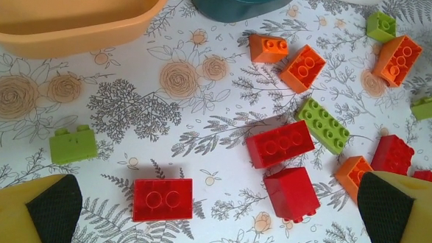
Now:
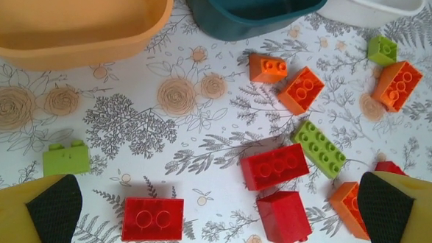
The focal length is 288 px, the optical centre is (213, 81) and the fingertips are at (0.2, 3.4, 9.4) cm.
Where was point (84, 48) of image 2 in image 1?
[84, 31]
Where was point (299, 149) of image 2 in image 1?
[304, 126]
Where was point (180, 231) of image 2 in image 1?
[190, 210]
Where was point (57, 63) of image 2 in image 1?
[56, 50]
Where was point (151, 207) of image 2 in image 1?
[160, 188]
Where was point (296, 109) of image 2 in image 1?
[299, 87]
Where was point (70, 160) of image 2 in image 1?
[77, 145]
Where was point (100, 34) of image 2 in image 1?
[98, 20]
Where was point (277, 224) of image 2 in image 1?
[285, 200]
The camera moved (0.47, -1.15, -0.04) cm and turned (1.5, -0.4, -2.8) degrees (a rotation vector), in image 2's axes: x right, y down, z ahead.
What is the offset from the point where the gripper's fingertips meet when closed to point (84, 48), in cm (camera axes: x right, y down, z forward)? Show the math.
In image 1: (84, 31)
Lens distortion: small
Without the rotation = (84, 31) rotated by (-1.5, 0.4, 2.8) degrees = (89, 33)
Disparity in y = 33 - 48 = -15 px
Pixels from centre = 33 - 81 = -48 px
Depth = (focal length * move down - pixels from centre * move ahead) / disparity = (288 * (-1.15) - (-48) * (-0.04)) / (-15) = (-331.2 - 1.92) / (-15) = -333.12 / (-15) = 22.2 cm
Right of the camera = (x - centre x) * depth / focal length = (84 - 213) * 22.2 / 288 = -9.9 cm
Down from the camera = (y - centre y) * depth / focal length = (48 - 81) * 22.2 / 288 = -2.5 cm
Offset = (right, down, depth) - fingertips = (-9.9, -2.5, 22.2) - (0.2, 3.4, 9.4) = (-10.1, -5.9, 12.8) cm
Is that point where the fingertips would close? no
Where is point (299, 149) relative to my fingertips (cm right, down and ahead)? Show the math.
In image 1: (304, 126)
Lens distortion: small
Without the rotation = (304, 126) rotated by (-1.5, 0.4, 2.8) degrees = (304, 138)
Disparity in y = 138 - 149 = -11 px
Pixels from centre = 138 - 81 = 57 px
Depth = (focal length * move down - pixels from centre * move ahead) / disparity = (288 * (-1.15) - 57 * (-0.04)) / (-11) = (-331.2 - (-2.28)) / (-11) = -328.92 / (-11) = 29.9 cm
Right of the camera ≈ 9.1 cm
Down from the camera ≈ 7.1 cm
Offset = (right, down, depth) - fingertips = (9.1, 7.1, 29.9) - (0.2, 3.4, 9.4) = (8.9, 3.7, 20.5) cm
Is that point where the fingertips would close? no
